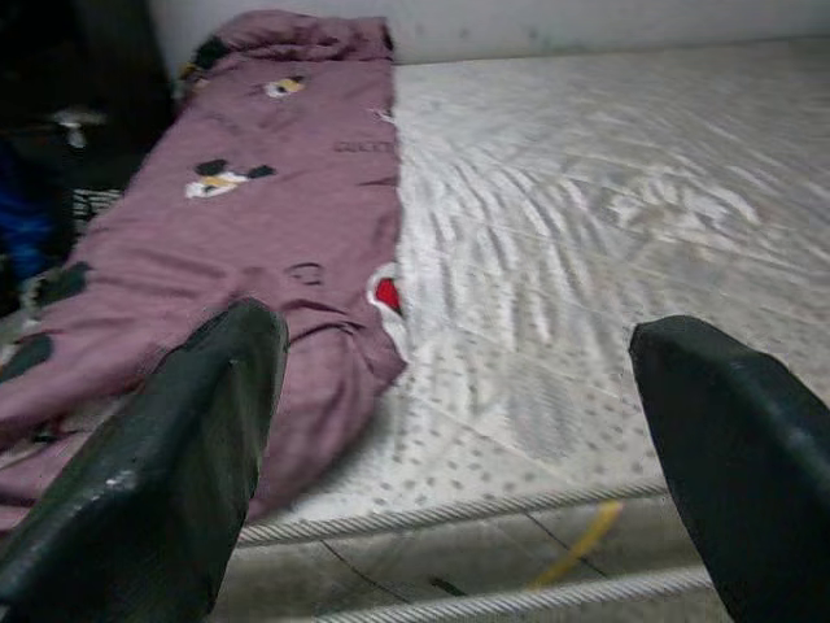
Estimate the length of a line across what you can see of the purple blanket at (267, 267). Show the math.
Real size ≈ 39.4 cm
Edges: (66, 271), (391, 266)
Size in pixels = sqrt((391 - 66)^2 + (271 - 266)^2) = 325 px
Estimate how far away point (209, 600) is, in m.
0.070
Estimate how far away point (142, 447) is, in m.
0.057
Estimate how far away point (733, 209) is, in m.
0.707
